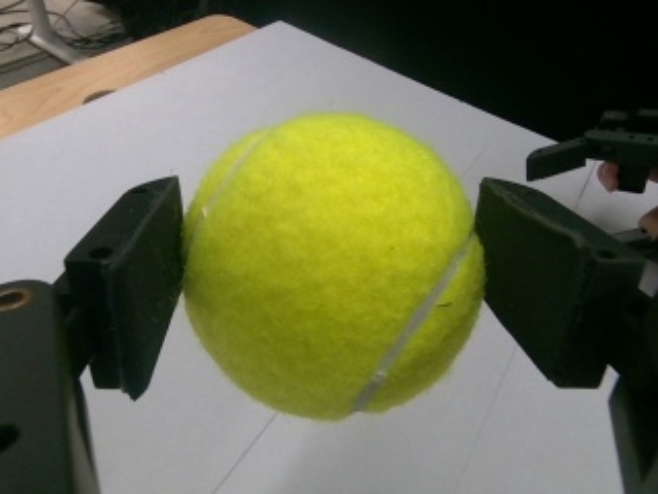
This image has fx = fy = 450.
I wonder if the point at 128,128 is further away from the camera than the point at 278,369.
yes

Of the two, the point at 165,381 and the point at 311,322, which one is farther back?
point at 165,381

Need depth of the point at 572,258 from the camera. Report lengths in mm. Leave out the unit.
81

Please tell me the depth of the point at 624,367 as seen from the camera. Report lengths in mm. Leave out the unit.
80

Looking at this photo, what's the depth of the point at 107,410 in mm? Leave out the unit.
211

